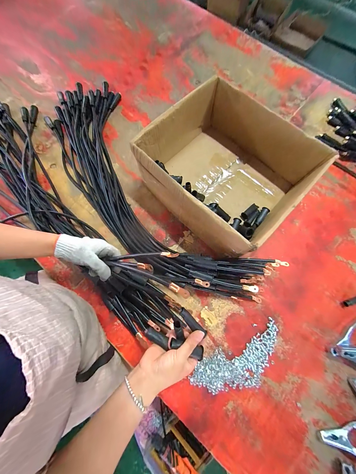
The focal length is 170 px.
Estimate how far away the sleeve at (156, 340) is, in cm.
32.3
